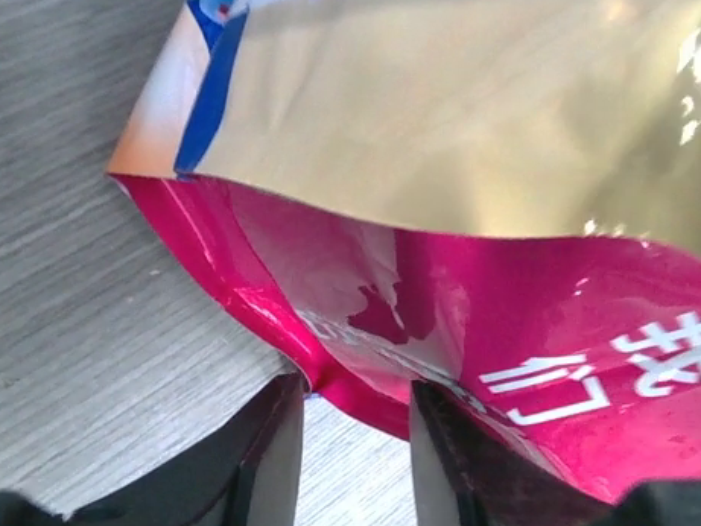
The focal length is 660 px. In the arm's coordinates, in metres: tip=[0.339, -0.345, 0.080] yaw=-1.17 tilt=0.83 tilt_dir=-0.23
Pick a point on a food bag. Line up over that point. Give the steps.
Food bag: at (561, 177)
Where the gripper would land: (295, 356)
Offset right in the image: about -0.021 m, after correcting for the viewing angle (in raw pixels, the point is right of the landing spot)
Offset up in the image: about 0.050 m
Image right, in the arm's axes = (cos(yaw), sin(yaw)) = (cos(-1.17), sin(-1.17)) = (0.390, -0.921)
Image up, in the arm's axes = (-sin(yaw), cos(yaw)) = (0.921, 0.390)
Move = offset right * image right + offset up * image up = -0.021 * (0.390, -0.921) + 0.050 * (0.921, 0.390) = (0.038, 0.039) m
New position = tip + move = (0.339, -0.345) + (0.038, 0.039) = (0.377, -0.306) m
Distance to move = sqrt(0.038^2 + 0.039^2) = 0.054 m
Lined up already (within 0.02 m)? 0.054 >= 0.02, so no
